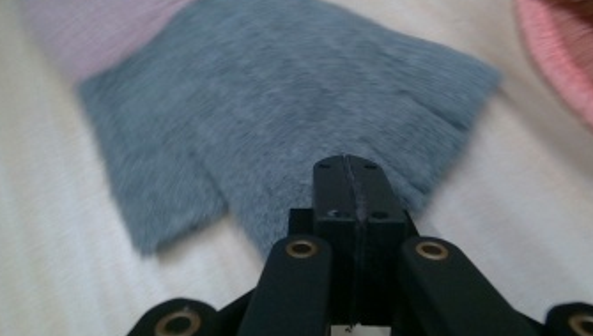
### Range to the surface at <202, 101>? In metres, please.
0.134m

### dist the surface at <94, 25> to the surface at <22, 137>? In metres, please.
0.052m

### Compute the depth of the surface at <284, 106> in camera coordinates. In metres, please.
0.112m

